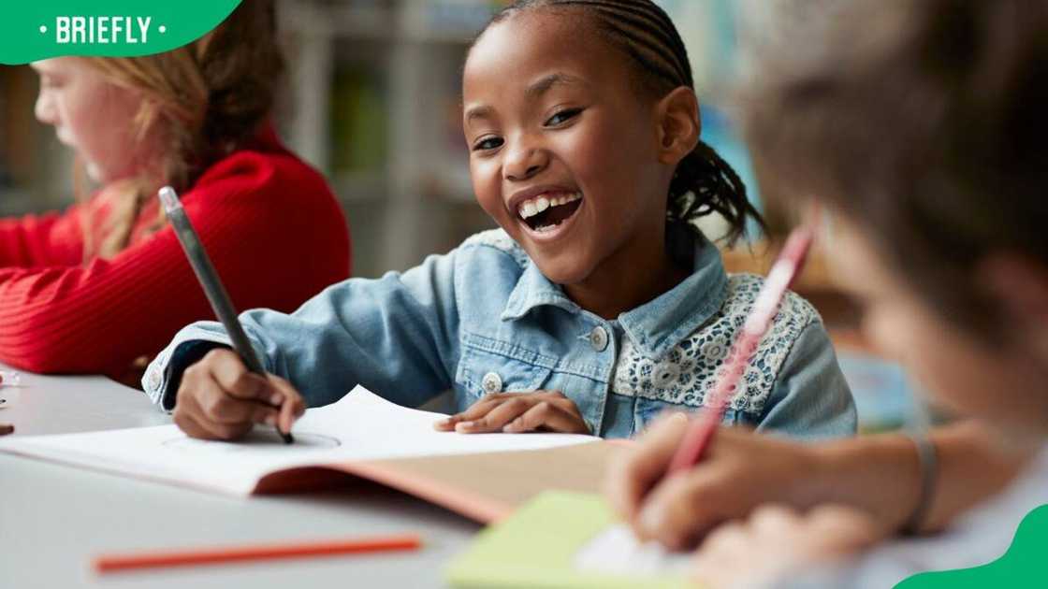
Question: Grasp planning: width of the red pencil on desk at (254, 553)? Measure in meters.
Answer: 0.006 meters

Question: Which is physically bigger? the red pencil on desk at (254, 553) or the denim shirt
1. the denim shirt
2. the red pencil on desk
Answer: 1

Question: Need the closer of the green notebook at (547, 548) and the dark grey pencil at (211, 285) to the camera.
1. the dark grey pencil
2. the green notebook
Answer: 2

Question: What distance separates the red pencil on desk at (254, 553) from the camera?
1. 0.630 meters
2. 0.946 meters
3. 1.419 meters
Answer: 2

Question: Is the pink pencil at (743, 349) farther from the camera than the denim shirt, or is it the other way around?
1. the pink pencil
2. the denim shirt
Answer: 2

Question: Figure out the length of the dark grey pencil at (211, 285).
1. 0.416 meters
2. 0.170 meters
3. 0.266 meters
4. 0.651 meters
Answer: 2

